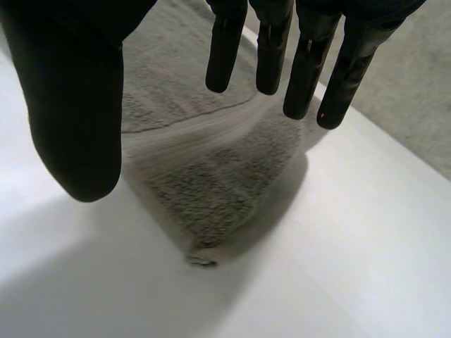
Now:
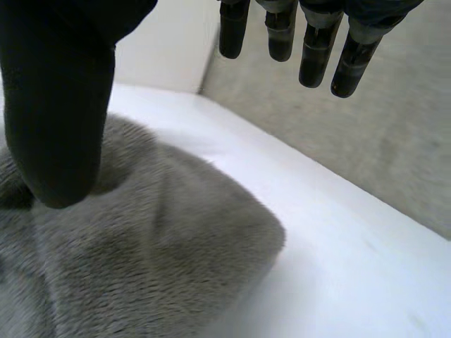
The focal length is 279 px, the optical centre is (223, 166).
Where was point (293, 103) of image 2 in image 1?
out of view
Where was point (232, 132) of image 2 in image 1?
out of view
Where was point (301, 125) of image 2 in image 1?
out of view
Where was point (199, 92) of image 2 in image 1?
out of view
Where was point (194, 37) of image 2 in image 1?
out of view
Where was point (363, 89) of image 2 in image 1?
out of view
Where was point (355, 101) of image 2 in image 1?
out of view
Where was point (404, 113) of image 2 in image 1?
out of view
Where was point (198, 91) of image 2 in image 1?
out of view
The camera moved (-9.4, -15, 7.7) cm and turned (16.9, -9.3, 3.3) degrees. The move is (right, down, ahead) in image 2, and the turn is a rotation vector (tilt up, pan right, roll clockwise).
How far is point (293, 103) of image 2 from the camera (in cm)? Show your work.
Match in image 1: out of view, so can't triangulate
Depth ≈ 73.7 cm
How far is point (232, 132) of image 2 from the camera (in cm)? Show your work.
Match in image 1: out of view, so can't triangulate
Depth ≈ 67.4 cm
